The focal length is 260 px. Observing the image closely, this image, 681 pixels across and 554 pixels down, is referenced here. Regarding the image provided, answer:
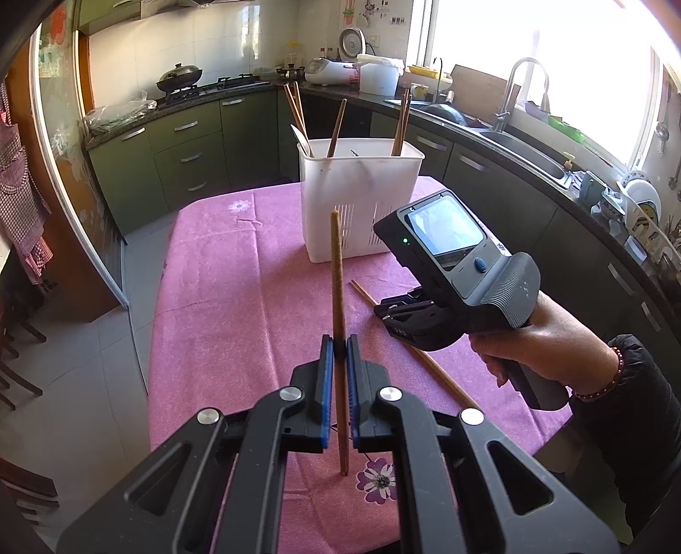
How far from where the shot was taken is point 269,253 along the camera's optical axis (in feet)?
1.22

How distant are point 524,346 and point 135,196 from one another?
1.86 m

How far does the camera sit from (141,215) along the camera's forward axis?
133.9 cm

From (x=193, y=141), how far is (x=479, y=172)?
60.92 inches

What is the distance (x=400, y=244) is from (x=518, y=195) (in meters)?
0.71

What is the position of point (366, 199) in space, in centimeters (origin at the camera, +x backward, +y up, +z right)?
(-29.7, 9.4, 3.4)

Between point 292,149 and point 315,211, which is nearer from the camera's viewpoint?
point 315,211

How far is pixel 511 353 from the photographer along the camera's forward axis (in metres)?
0.15

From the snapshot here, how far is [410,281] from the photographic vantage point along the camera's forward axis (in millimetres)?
352

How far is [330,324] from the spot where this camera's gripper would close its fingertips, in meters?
0.17

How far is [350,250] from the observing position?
36.0 cm

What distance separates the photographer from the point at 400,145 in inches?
11.89

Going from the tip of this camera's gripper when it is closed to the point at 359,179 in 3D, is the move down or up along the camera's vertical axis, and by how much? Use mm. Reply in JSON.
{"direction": "up", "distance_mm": 144}

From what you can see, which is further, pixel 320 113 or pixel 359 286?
pixel 320 113

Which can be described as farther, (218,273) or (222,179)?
(222,179)

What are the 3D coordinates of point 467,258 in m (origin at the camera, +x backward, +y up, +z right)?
(-0.174, 0.015, 0.095)

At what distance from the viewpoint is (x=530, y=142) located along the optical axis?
85.4 centimetres

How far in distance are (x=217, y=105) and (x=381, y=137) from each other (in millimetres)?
1052

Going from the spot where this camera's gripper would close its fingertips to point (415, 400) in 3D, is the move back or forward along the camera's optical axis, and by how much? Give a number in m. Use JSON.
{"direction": "back", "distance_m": 0.058}

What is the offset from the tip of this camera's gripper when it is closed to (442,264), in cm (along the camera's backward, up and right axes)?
(-3.4, 4.5, 7.0)

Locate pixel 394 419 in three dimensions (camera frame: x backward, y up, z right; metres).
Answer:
(-0.069, -0.042, 0.017)

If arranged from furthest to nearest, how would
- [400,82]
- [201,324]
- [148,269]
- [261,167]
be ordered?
[261,167] → [148,269] → [400,82] → [201,324]

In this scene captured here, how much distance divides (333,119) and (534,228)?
3.382 feet

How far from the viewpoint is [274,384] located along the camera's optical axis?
0.25 metres

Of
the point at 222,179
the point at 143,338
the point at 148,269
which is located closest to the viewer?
the point at 143,338

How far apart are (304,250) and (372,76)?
115.8 centimetres

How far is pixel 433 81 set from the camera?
41.88 inches
